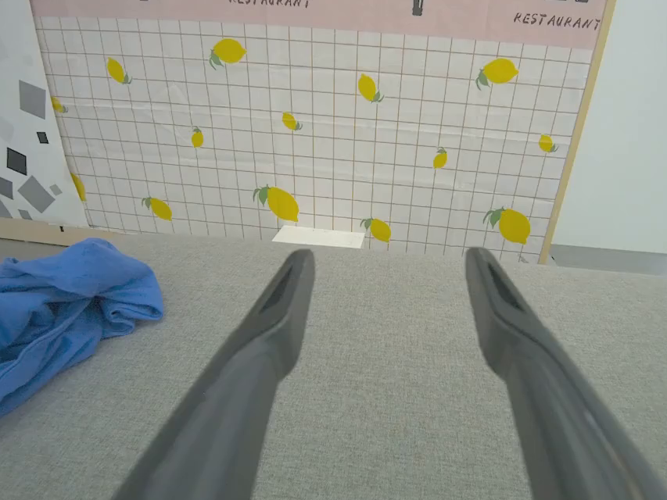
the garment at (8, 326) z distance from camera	0.257 meters.
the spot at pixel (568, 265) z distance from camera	1.123 meters.
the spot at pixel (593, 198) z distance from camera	1.011 meters.
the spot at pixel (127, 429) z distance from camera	0.252 meters.
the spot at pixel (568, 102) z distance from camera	0.763 meters.
